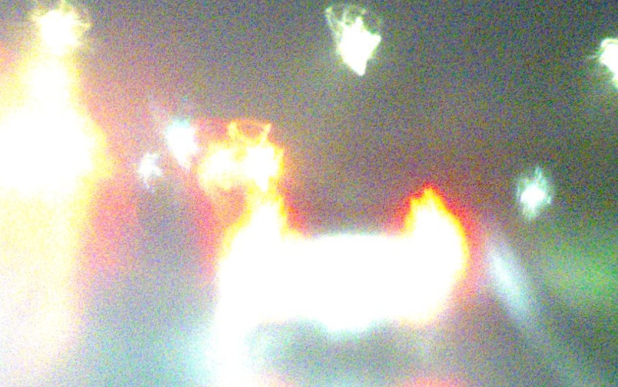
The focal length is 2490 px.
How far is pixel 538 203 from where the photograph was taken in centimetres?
5560

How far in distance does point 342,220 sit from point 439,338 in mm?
1116

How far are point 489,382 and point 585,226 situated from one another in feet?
125

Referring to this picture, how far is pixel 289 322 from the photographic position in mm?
17989

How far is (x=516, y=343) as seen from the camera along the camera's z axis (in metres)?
18.3

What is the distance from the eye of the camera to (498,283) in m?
18.0

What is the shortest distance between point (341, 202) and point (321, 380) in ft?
4.31

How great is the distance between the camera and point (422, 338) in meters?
17.9

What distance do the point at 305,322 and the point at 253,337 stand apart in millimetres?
397

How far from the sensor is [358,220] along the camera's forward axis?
59.4ft

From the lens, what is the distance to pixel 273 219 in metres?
18.0

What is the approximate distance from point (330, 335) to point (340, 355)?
18cm

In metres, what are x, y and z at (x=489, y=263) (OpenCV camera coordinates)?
(1.31, 0.50, 18.05)

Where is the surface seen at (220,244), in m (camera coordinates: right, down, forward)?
(-0.63, 0.37, 17.97)

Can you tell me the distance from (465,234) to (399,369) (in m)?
1.11

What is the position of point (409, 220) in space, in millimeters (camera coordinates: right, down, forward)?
(735, 197, 18169)

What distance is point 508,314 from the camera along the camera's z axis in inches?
706

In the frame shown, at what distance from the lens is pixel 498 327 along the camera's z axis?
1795cm
